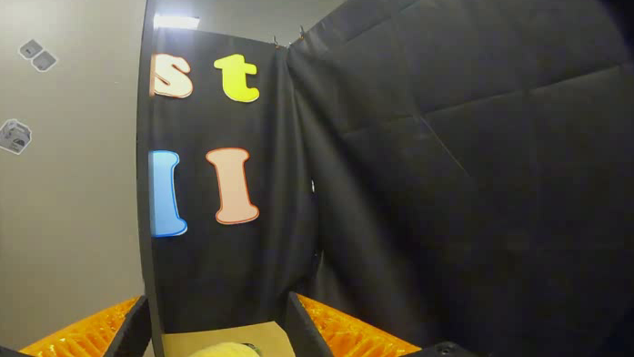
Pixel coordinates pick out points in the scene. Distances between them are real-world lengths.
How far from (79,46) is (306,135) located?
918 mm

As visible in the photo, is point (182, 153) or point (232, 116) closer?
point (182, 153)

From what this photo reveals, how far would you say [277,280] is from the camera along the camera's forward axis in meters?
1.02

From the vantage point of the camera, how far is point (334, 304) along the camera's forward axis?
1.03 m

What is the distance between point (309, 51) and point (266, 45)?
0.24m

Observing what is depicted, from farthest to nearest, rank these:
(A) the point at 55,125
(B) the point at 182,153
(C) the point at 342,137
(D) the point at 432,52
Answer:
1. (C) the point at 342,137
2. (B) the point at 182,153
3. (D) the point at 432,52
4. (A) the point at 55,125

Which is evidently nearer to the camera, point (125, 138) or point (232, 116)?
point (125, 138)

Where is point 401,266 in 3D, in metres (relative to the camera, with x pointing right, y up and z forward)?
(0.278, -0.294, 0.841)

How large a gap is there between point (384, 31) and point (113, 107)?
2.761ft

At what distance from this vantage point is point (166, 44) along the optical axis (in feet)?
2.99

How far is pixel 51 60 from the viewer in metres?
0.25

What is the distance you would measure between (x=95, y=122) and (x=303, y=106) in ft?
3.06

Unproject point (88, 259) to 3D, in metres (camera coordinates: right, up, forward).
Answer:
(-0.294, -0.130, 0.287)

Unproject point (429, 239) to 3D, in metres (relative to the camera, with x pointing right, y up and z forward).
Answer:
(0.329, -0.183, 0.764)

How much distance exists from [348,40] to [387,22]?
183mm

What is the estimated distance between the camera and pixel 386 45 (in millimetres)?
828

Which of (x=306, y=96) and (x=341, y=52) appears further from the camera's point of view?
(x=306, y=96)

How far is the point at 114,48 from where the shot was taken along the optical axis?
1.016 ft

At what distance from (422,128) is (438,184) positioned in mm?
171

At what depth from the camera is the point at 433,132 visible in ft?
2.44

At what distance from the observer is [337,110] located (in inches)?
40.24

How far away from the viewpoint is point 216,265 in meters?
0.90

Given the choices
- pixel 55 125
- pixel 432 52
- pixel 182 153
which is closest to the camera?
pixel 55 125
